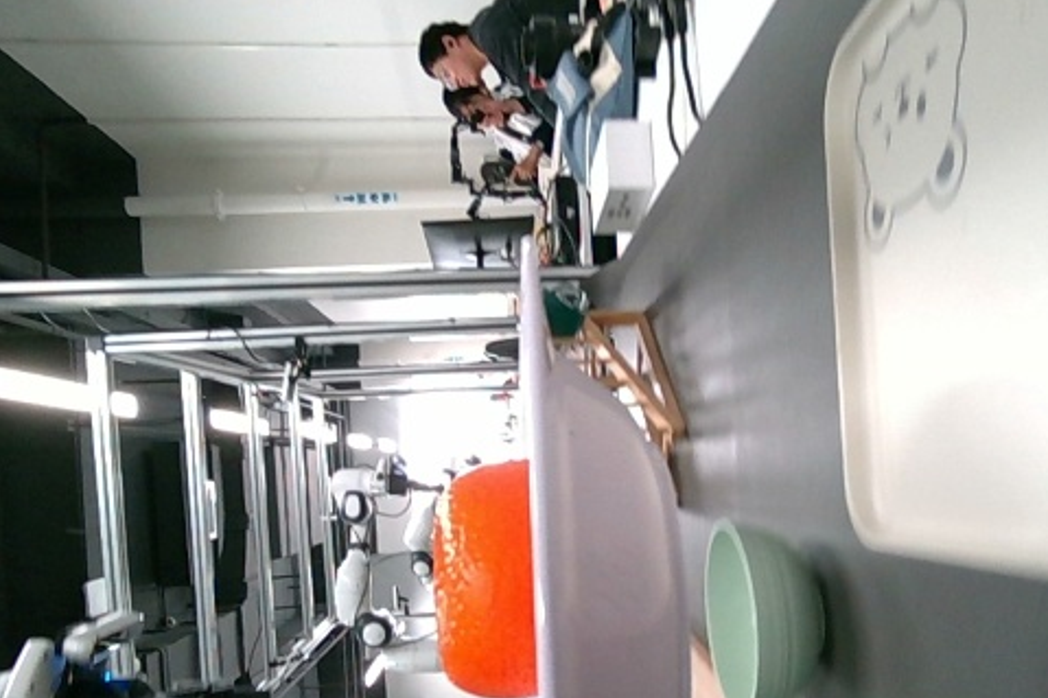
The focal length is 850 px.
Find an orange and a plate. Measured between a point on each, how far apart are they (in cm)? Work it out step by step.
Orange: pixel (486, 578), depth ~ 20.6 cm
Plate: pixel (613, 583), depth ~ 16.8 cm
Difference across the image ~ 3.0 cm
Depth difference = 20.6 - 16.8 = 3.8 cm
Distance = sqrt(difference across the image**2 + depth difference**2) = sqrt(3.0**2 + 3.8**2) = 4.8 cm
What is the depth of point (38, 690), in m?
0.767
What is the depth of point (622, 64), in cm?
115.6
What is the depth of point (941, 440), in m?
0.381
